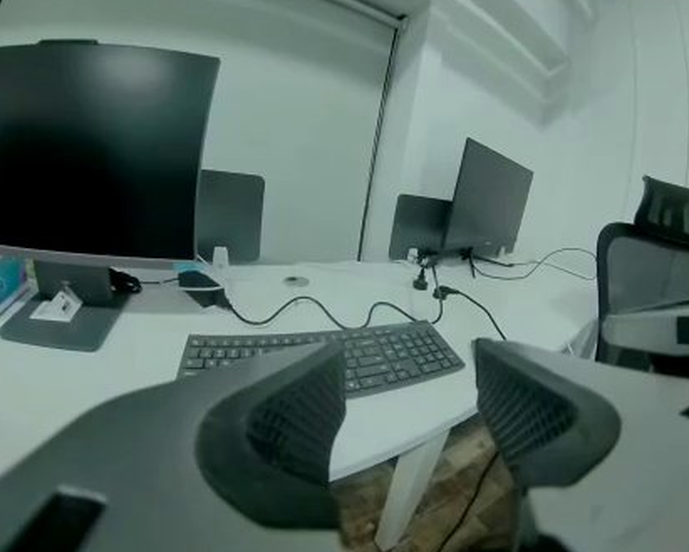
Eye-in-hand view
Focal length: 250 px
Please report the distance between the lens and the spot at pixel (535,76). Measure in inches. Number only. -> 33.9
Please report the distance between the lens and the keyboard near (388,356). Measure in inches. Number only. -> 15.8
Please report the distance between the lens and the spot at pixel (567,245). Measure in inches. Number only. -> 42.2
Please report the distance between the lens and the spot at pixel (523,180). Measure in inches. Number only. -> 34.2
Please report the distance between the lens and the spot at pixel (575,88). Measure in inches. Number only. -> 30.6
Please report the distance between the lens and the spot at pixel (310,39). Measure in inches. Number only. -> 27.4
